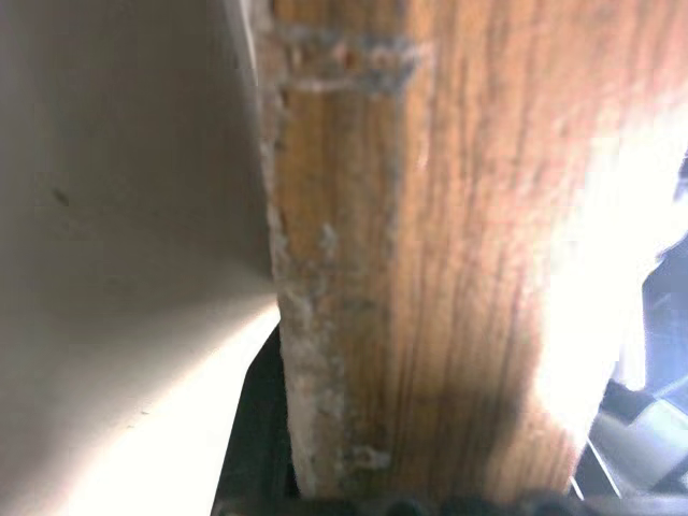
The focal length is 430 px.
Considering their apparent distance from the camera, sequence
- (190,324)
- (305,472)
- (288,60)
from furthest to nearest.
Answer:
(190,324) → (305,472) → (288,60)

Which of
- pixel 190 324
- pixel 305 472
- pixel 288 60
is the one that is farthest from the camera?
pixel 190 324

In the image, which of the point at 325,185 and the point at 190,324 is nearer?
the point at 325,185

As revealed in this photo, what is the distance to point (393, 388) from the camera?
53 mm

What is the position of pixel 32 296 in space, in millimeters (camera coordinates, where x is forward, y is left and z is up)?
(71, 53, -6)

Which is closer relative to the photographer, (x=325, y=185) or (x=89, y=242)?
(x=325, y=185)

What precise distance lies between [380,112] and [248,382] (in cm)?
5.2

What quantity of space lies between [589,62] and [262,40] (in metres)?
0.029

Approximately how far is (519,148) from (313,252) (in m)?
0.023

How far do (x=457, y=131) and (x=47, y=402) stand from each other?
0.087 meters

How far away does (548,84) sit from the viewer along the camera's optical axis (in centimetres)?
3.8

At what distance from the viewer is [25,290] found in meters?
0.070

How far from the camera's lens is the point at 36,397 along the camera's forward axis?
0.077 meters

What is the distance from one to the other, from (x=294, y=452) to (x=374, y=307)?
1.07 inches

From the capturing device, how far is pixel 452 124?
39mm

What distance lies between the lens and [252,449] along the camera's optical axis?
2.41 inches

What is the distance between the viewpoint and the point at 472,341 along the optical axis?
50 millimetres

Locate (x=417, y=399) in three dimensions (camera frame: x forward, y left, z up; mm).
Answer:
(54, -9, -18)

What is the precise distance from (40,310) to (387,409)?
62 millimetres

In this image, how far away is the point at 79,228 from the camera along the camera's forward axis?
0.073 meters

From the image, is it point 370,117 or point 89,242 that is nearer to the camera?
point 370,117

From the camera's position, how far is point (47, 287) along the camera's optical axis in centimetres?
7.2

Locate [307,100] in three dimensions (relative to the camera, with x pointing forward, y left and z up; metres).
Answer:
(0.040, 0.003, 0.015)
